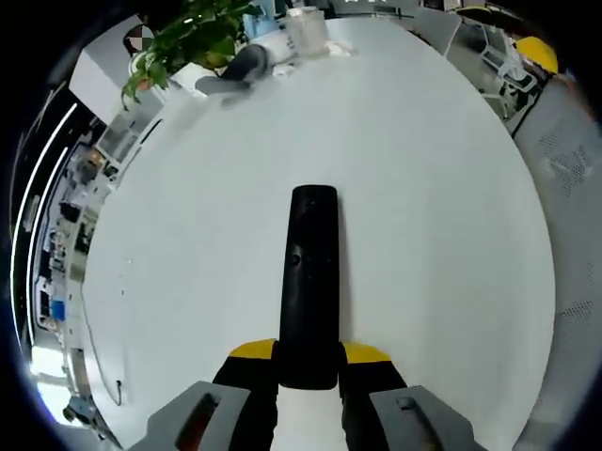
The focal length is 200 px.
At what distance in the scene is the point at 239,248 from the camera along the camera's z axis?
0.578ft

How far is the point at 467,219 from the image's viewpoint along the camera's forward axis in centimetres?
12.8

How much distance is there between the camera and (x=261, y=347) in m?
0.092

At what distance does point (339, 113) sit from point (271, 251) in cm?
18.2

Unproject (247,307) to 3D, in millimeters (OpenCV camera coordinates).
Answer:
(-54, 55, 155)

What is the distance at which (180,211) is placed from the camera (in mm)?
223

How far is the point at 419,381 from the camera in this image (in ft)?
0.335

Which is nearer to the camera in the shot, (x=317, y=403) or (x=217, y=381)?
(x=217, y=381)

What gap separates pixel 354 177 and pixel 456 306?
0.138 metres

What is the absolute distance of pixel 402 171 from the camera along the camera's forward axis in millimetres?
158

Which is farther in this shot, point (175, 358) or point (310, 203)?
point (175, 358)

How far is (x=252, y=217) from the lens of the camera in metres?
0.183

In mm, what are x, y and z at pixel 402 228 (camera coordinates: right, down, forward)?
(70, -10, 143)

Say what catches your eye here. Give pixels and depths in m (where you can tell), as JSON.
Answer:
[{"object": "black remote control", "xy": [311, 283], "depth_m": 0.115}, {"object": "white tabletop", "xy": [451, 235], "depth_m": 0.129}, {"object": "potted plant", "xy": [183, 43]}, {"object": "clear container", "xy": [306, 28]}]

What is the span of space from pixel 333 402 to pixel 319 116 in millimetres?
293

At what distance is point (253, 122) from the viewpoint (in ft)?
0.798

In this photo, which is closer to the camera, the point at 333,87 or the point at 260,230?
the point at 260,230

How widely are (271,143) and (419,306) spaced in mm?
226
